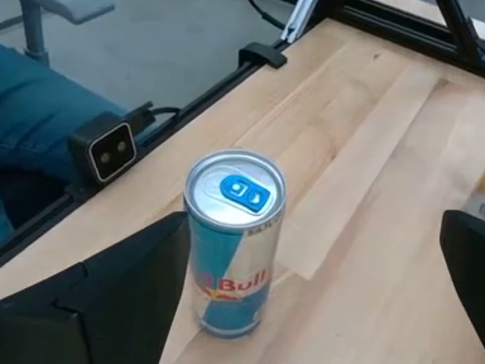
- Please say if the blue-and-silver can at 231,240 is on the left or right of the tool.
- Left
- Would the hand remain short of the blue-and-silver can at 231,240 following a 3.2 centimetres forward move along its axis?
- Yes
